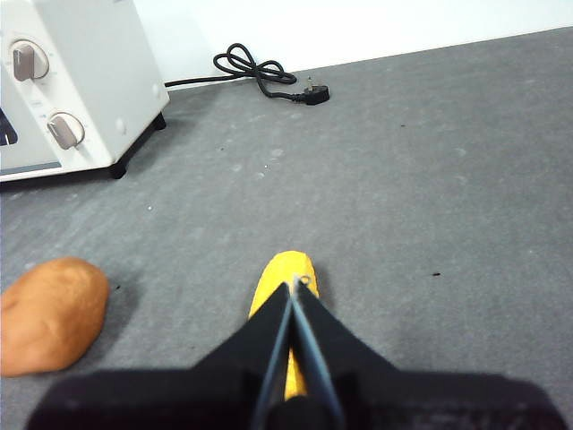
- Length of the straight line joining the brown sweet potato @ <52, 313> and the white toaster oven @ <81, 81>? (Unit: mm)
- About 275 millimeters, straight-line.
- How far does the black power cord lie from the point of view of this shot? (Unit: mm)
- Roughly 707 millimeters.
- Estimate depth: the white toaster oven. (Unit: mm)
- Maybe 424 millimeters.
